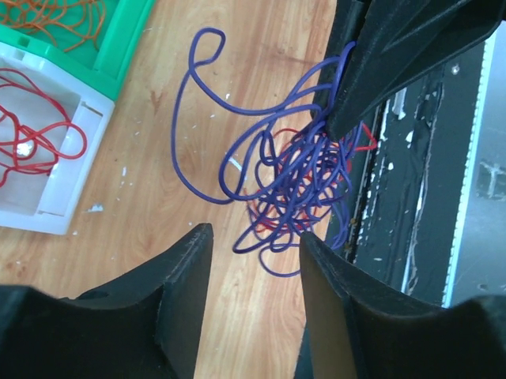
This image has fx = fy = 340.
Q1. Is the pixel column number of the green plastic bin at pixel (x=98, y=65) higher than that of the image's centre column?
A1. no

Q2. Which side of the image has the white plastic bin at pixel (x=30, y=195) in it, left or right?
A2. left

